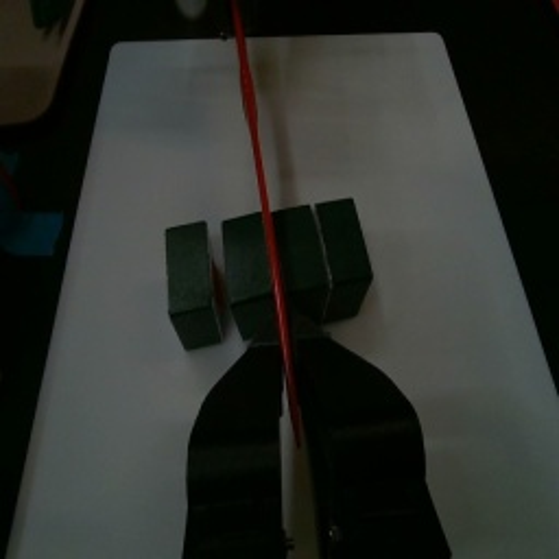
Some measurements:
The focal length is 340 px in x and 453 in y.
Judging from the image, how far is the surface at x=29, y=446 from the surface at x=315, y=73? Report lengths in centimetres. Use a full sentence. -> The 3D distance between the surface at x=29, y=446 and the surface at x=315, y=73 comes to 27.3 cm.
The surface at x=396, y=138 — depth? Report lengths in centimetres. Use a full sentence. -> The distance from the camera to the surface at x=396, y=138 is 25.5 cm.
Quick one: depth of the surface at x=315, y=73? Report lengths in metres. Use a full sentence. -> The distance between the lens and the surface at x=315, y=73 is 0.278 m.
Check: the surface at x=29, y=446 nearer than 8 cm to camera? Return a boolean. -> false
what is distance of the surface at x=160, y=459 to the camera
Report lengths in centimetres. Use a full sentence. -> The distance between the lens and the surface at x=160, y=459 is 18.3 cm.
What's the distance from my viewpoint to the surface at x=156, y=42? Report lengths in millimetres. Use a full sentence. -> The range from the camera to the surface at x=156, y=42 is 296 mm.
